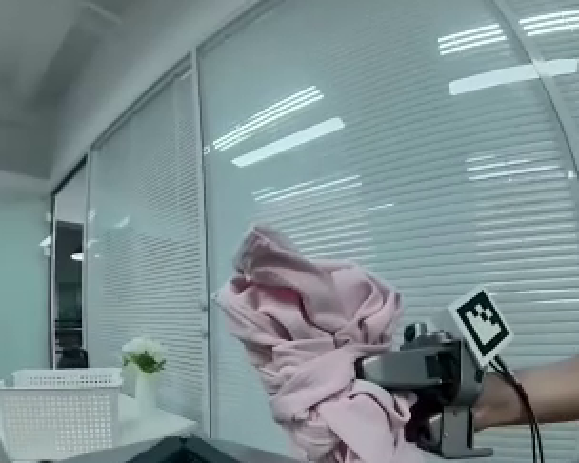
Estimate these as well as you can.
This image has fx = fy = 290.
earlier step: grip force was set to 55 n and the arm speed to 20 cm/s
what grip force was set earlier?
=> the grip force was set to 55 n.
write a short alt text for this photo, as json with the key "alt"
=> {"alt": "a gripper holding up a bunched pink cloth in a room with glass walls and blinds"}
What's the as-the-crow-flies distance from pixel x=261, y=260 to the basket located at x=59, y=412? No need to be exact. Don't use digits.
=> sixty-nine centimetres
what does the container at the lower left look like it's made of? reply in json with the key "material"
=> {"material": "plastic"}
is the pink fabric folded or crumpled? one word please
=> crumpled
